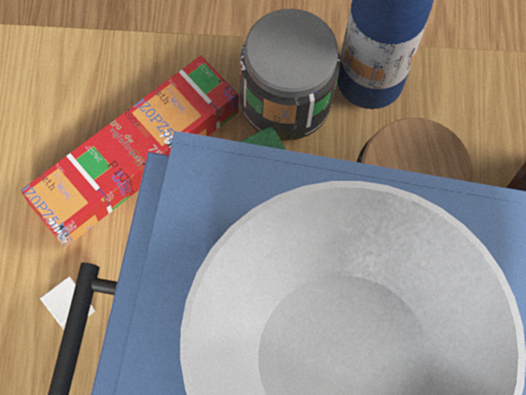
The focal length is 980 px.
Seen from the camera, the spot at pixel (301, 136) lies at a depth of 32.7 in.
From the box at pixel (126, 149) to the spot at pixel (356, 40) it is 8.0 in.
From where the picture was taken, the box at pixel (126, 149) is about 31.3 in away.
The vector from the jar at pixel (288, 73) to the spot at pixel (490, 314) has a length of 15.0 in.
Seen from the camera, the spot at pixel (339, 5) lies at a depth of 67.5 in.
